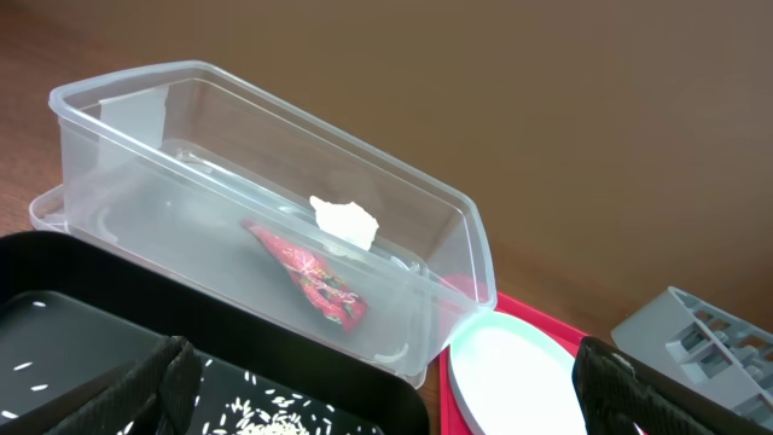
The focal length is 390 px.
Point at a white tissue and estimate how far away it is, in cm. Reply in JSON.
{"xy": [344, 221], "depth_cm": 37.7}
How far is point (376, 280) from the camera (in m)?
0.260
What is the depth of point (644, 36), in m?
0.512
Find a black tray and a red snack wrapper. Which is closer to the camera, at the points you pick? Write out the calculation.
Black tray: at (116, 306), depth ≈ 24.5 cm
Red snack wrapper: at (339, 302), depth ≈ 28.2 cm
Compare the depths: 24.5 < 28.2
Closer: black tray
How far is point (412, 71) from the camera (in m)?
0.551
